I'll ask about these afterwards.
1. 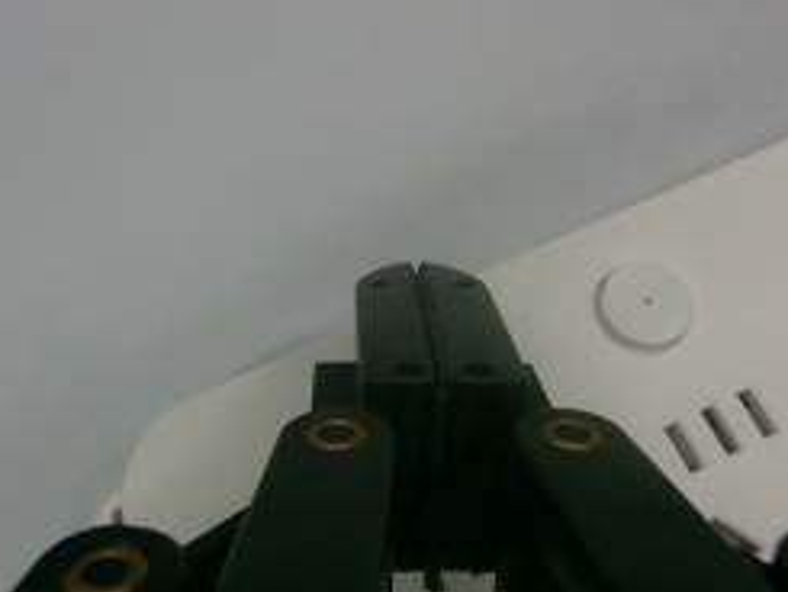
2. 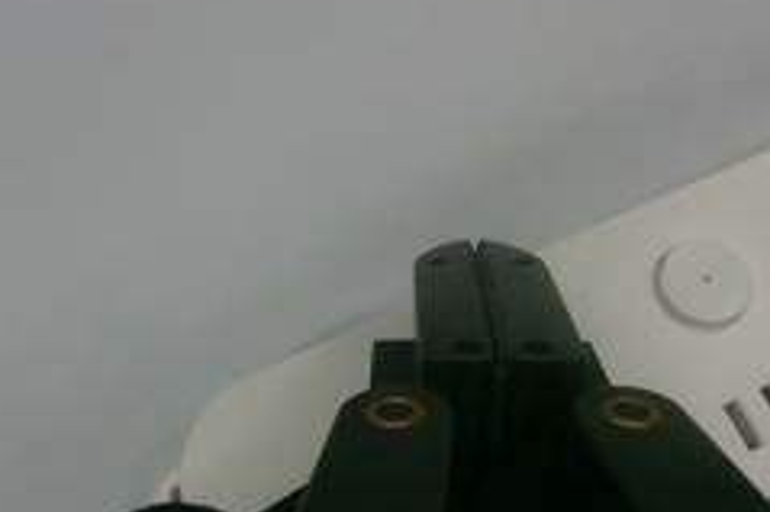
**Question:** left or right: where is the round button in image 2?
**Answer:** right

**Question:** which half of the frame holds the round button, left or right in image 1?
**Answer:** right

